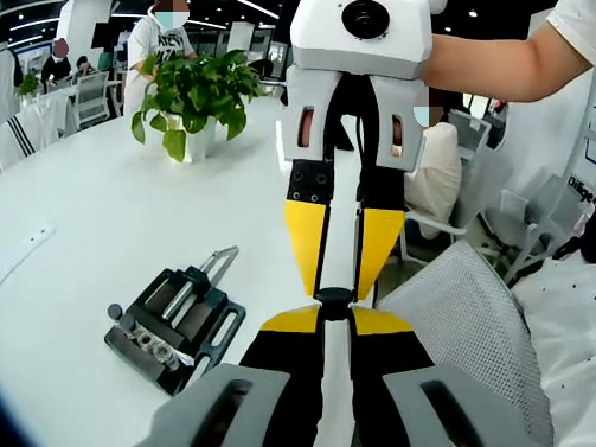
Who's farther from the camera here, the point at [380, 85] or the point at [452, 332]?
The point at [452, 332].
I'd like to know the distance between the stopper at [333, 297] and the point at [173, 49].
~1.764 m.
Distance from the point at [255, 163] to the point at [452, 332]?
~0.626 m.
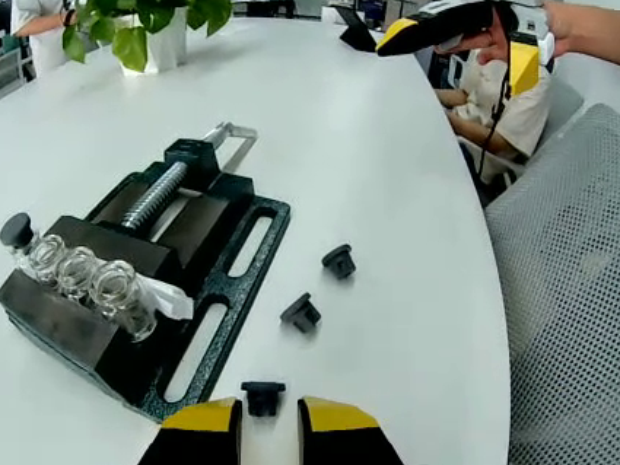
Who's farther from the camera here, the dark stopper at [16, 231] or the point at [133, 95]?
The point at [133, 95].
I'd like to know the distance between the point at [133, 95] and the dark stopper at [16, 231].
~0.393 m.
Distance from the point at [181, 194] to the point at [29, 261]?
~0.103 m.
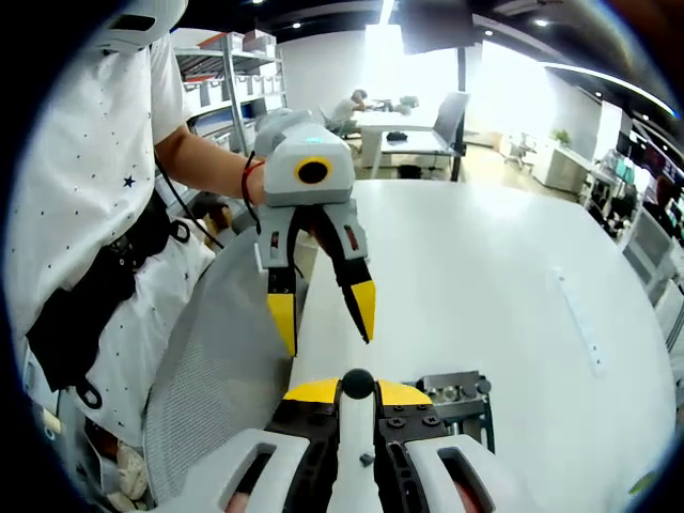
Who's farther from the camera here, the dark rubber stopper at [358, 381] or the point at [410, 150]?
The point at [410, 150].
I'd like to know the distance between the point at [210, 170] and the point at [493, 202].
~0.768 m.
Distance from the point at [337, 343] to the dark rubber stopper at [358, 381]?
~0.237 m.
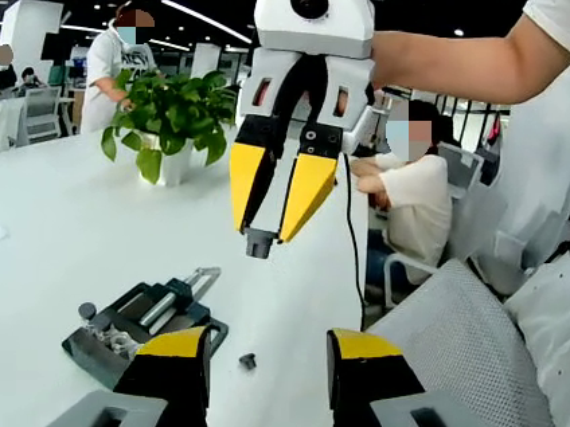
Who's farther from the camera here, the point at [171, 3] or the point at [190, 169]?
The point at [171, 3].
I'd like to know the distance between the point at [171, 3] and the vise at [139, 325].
~6.109 m.
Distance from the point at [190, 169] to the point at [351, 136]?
~0.776 m.
